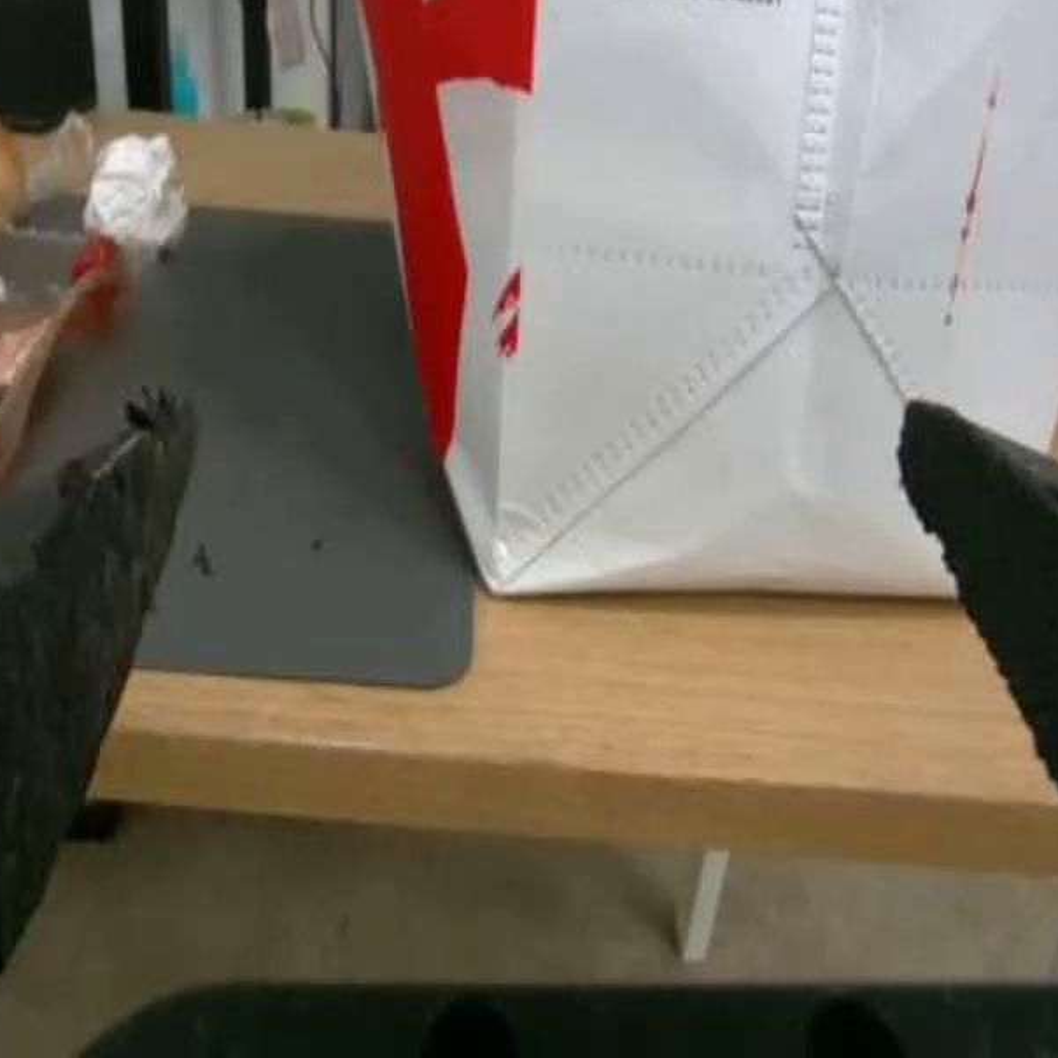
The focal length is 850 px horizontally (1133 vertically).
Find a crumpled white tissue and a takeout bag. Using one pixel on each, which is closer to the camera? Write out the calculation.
Crumpled white tissue: pixel (137, 190), depth ≈ 53.3 cm
Takeout bag: pixel (761, 184), depth ≈ 26.9 cm
Depths: 26.9 < 53.3
Closer: takeout bag
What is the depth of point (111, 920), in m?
1.06
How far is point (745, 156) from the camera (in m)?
0.27
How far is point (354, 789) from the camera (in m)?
0.26
